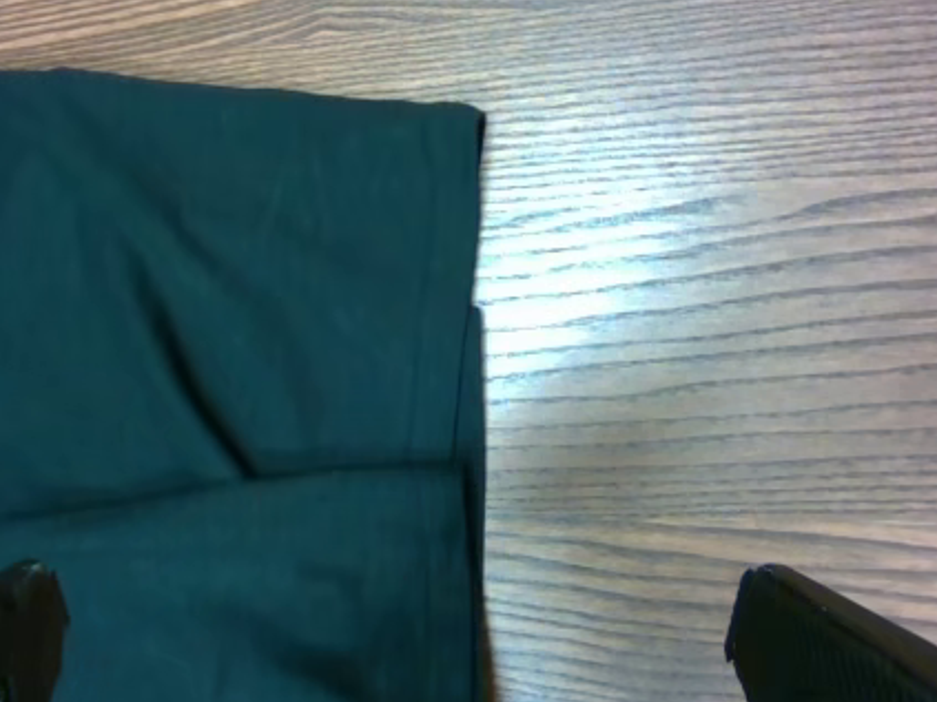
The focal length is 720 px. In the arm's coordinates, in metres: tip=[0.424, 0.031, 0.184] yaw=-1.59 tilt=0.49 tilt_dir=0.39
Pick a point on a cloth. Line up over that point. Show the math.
Cloth: at (89, 319)
Where the gripper would land: (500, 435)
Gap right in the image: about -0.184 m
Gap up in the image: about 0.045 m
Image right, in the arm's axes = (cos(yaw), sin(yaw)) = (cos(-1.59), sin(-1.59)) = (-0.019, -1.000)
Image up, in the arm's axes = (-sin(yaw), cos(yaw)) = (1.000, -0.019)
Move = gap right * image right + gap up * image up = -0.184 * (-0.019, -1.000) + 0.045 * (1.000, -0.019) = (0.048, 0.183) m
New position = tip + move = (0.424, 0.031) + (0.048, 0.183) = (0.472, 0.214) m
Length of the move = sqrt(0.048^2 + 0.183^2) = 0.189 m
Lined up to begin with (within 0.02 m)? 0.189 >= 0.02, so no
